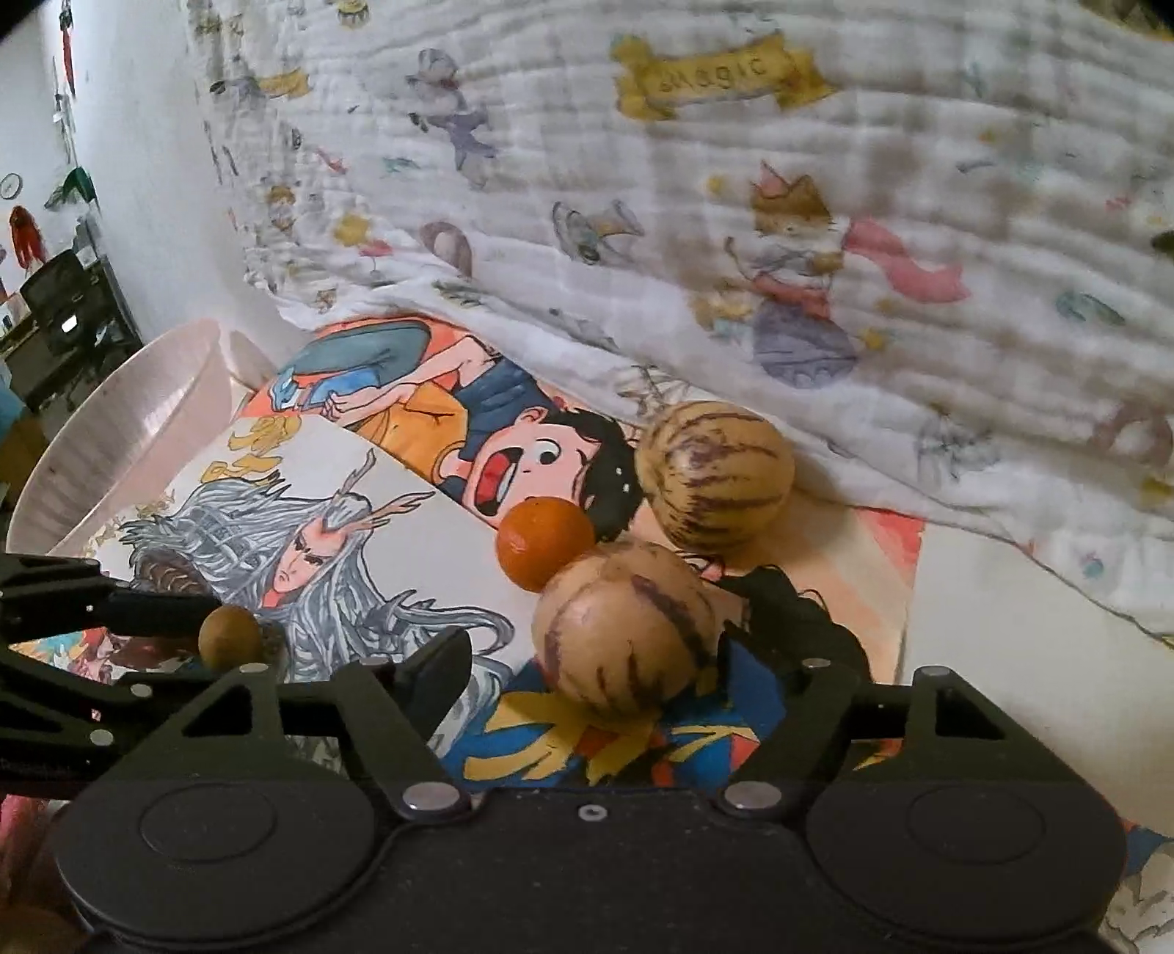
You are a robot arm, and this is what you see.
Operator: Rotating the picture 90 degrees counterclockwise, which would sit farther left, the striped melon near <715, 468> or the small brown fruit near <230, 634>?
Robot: The striped melon
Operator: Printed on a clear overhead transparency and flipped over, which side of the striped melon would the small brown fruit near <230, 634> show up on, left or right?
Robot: Right
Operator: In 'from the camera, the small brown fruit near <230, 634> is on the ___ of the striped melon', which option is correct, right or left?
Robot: Left
